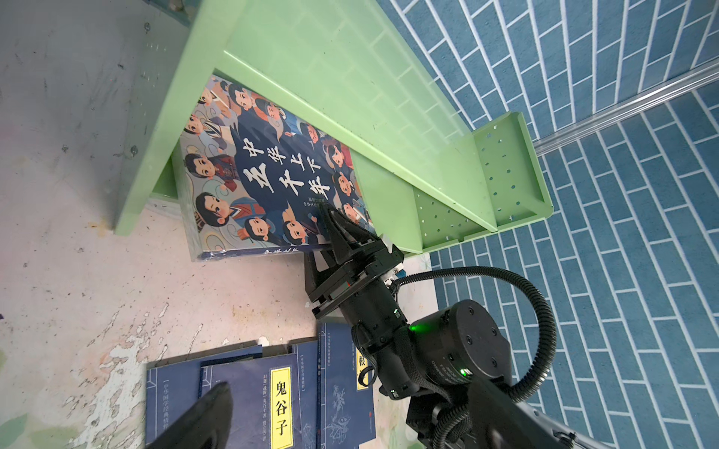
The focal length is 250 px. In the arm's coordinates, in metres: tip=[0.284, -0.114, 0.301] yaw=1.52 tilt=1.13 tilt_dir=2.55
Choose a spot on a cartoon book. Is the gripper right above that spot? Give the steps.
Cartoon book: pixel (264, 171)
Where the gripper would land: (150, 377)
Error right in the image: about 0.016 m
Error up in the image: about 0.178 m
Image right, in the arm's axes = (cos(yaw), sin(yaw)) = (cos(1.52), sin(1.52)) = (0.051, 0.999)
Image up, in the arm's axes = (-sin(yaw), cos(yaw)) = (-0.999, 0.051)
Move = error right * image right + error up * image up = 0.016 * (0.051, 0.999) + 0.178 * (-0.999, 0.051) = (-0.177, 0.025) m
New position = tip + move = (0.284, -0.114) + (-0.177, 0.025) = (0.107, -0.089) m
Length of the move = sqrt((-0.177)^2 + 0.025^2) = 0.179 m
Lined up (within 0.02 m)? 0.179 >= 0.02, so no
